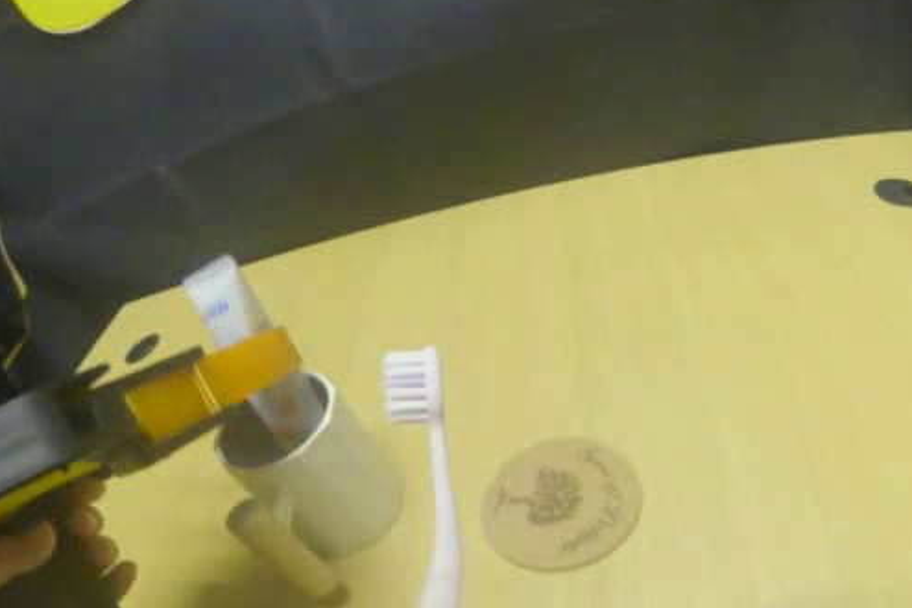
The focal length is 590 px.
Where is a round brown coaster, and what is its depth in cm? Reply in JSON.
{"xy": [562, 503], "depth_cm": 27.5}
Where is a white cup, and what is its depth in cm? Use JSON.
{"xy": [338, 494], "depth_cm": 26.6}
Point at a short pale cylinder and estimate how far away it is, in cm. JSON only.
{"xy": [287, 551], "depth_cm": 22.9}
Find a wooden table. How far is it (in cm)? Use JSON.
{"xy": [879, 431], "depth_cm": 23.7}
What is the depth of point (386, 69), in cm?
54.9
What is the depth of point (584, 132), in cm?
55.8
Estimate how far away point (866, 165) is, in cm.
42.5
